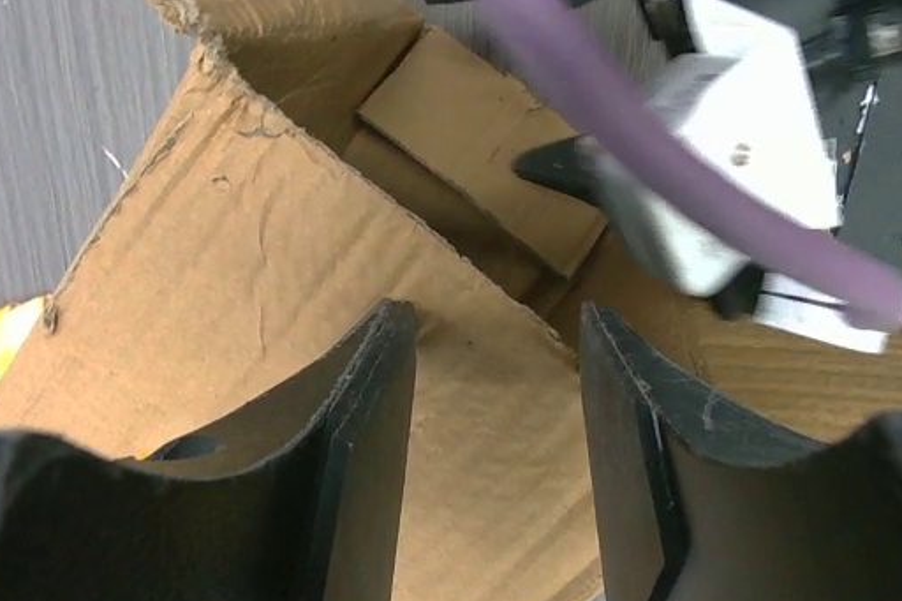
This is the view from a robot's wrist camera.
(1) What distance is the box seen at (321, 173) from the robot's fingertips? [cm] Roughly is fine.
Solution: Estimated at 5 cm.
